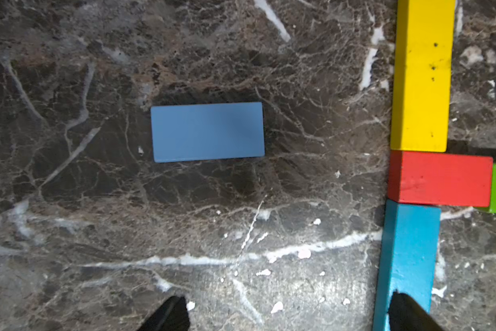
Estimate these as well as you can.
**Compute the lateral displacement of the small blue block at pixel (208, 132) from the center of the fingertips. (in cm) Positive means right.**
-4.2

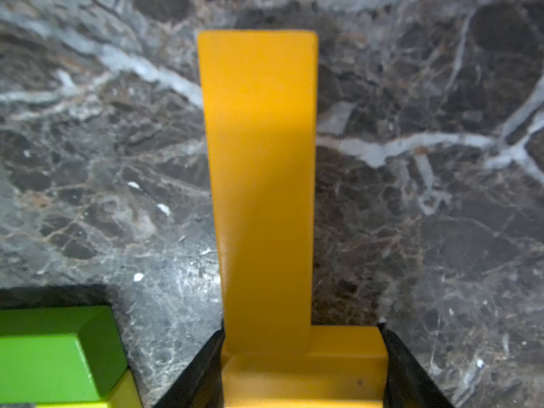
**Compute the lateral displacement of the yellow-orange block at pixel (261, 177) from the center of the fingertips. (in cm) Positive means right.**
-1.1

